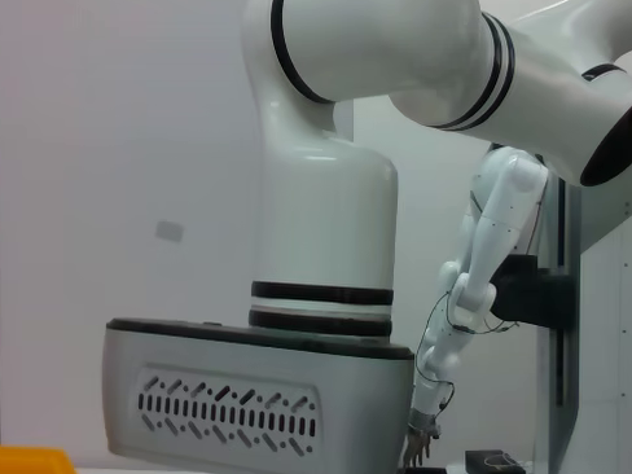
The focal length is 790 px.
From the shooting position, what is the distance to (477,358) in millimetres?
2698

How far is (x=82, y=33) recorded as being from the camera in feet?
2.841

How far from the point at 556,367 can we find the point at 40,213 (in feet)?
5.041

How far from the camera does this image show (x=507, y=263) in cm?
204.1

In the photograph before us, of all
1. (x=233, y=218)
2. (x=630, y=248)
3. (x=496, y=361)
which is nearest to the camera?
(x=233, y=218)

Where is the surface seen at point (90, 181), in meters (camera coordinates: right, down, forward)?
(-0.249, -0.061, 0.871)

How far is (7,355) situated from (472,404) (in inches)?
81.44

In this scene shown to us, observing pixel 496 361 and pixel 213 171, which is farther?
pixel 496 361

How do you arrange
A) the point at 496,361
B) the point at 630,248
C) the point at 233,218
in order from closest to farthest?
the point at 233,218
the point at 630,248
the point at 496,361

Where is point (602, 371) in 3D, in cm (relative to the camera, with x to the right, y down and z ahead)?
(71.7, 33.6, 199.7)

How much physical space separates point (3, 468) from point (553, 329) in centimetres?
172.6

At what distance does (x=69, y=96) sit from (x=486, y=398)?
2.136 m

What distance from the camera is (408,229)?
264.8cm

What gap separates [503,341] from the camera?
268.5cm

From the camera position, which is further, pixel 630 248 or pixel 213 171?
pixel 630 248

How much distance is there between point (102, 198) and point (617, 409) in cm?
157.5

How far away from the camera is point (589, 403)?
6.583ft

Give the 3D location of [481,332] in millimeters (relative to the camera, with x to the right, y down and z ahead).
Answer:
(421, 243, 2019)

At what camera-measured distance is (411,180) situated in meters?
2.644

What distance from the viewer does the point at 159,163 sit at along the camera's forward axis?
34.02 inches

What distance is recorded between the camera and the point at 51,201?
0.874 metres

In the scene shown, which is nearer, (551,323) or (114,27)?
(114,27)

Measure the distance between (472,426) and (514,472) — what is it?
2.036ft
